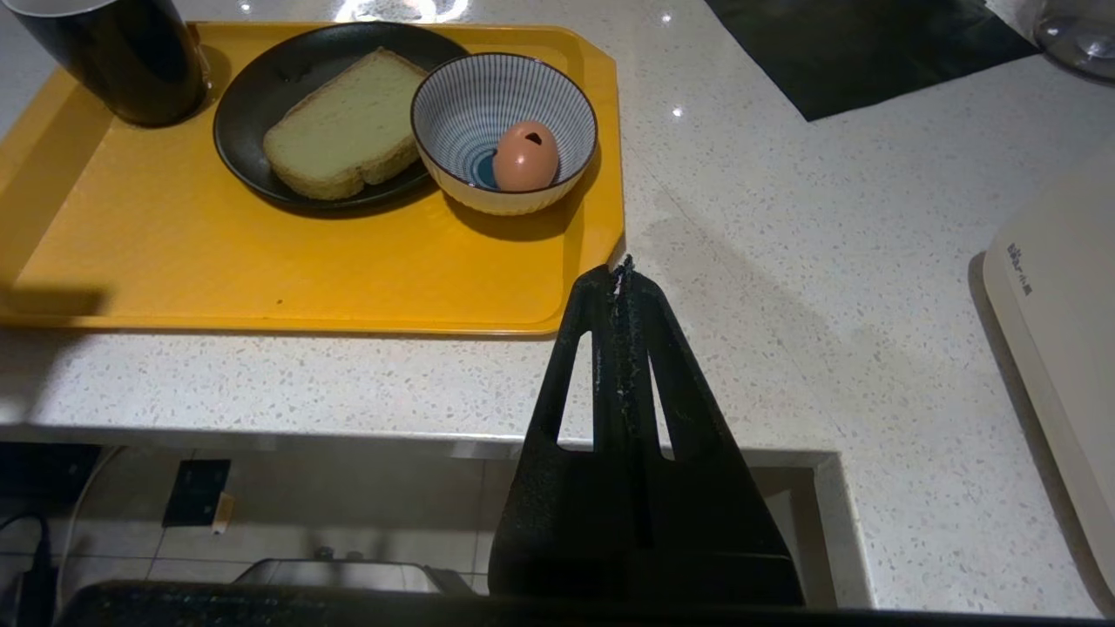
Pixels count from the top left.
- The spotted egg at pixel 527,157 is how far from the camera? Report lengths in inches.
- About 13.6 in.
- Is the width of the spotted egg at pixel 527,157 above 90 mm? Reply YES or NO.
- NO.
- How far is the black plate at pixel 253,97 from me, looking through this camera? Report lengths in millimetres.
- Maybe 433 mm.
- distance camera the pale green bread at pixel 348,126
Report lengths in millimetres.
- I'd estimate 399 mm.
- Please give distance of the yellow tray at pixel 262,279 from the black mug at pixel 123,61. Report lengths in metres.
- Around 0.184 m, point to point.
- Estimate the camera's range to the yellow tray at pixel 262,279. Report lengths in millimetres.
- It's roughly 367 mm from the lens.
